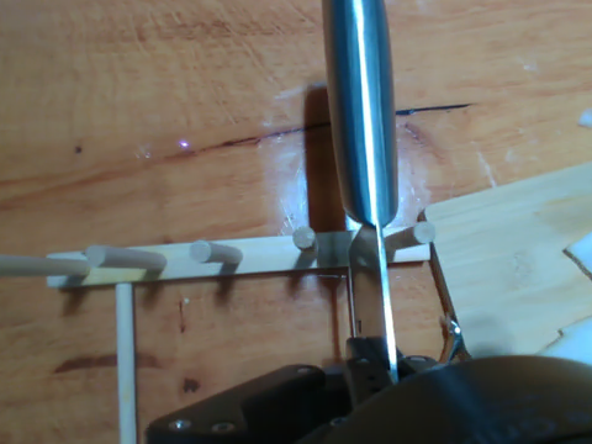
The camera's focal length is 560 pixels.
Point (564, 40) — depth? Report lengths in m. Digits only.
0.333
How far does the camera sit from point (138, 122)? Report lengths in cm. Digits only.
33.7
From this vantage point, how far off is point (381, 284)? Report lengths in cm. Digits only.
17.3
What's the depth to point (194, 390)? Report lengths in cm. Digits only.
31.6
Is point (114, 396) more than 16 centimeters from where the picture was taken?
Yep.
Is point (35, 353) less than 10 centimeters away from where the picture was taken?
Nope.
